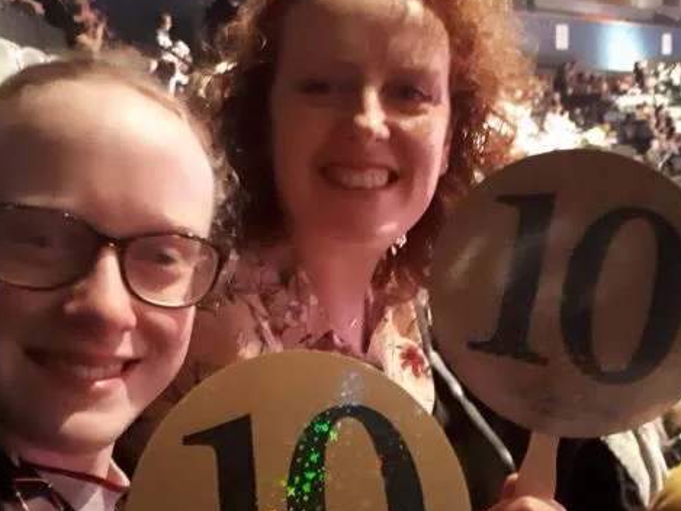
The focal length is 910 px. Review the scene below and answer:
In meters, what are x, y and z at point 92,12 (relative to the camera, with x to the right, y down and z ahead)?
(-0.60, -0.58, 2.18)

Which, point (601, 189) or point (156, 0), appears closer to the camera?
point (601, 189)

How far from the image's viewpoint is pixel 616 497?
88 centimetres

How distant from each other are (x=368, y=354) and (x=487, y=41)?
0.31 meters

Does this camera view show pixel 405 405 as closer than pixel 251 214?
Yes

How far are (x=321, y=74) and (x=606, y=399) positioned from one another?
35 cm

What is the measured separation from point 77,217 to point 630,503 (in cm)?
69

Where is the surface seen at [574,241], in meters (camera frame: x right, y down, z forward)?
(0.13, -0.01, 0.52)

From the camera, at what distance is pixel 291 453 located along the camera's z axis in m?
0.46

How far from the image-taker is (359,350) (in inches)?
33.2

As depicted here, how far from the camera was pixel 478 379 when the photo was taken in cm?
54

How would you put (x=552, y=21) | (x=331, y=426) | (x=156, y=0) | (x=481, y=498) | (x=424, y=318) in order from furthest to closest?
(x=552, y=21)
(x=156, y=0)
(x=424, y=318)
(x=481, y=498)
(x=331, y=426)

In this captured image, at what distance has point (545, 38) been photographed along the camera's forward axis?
2.46m

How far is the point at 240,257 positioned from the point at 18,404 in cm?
31

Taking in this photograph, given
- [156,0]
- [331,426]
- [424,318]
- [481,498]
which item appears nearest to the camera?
[331,426]

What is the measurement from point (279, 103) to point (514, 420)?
35 centimetres

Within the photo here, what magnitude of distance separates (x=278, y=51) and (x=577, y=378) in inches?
16.7

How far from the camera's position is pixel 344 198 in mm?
729

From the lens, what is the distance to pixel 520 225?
53cm

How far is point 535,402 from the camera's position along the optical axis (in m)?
0.53

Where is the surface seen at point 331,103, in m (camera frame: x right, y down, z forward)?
(-0.01, -0.12, 0.73)

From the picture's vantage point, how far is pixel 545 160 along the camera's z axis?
0.53 meters
